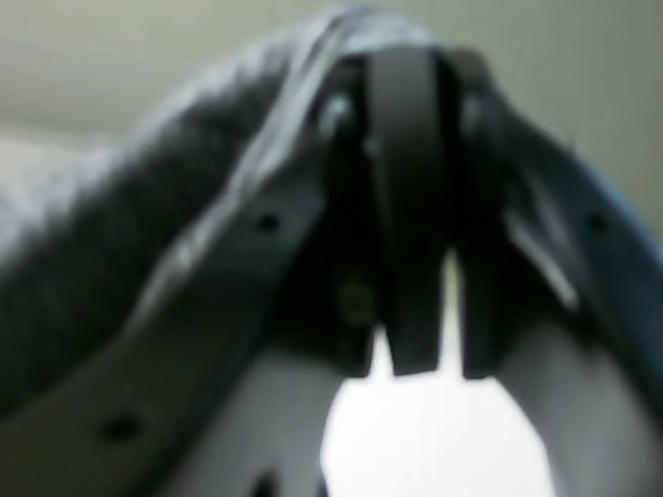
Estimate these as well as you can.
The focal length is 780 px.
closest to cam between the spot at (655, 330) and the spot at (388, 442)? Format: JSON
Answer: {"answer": "spot at (655, 330)"}
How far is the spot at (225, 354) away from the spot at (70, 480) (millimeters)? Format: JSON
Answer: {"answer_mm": 16}
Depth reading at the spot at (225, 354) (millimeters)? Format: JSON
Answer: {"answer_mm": 69}
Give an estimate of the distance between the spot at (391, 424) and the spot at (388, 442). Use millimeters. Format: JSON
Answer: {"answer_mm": 11}
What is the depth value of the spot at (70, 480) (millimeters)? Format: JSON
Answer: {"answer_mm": 58}
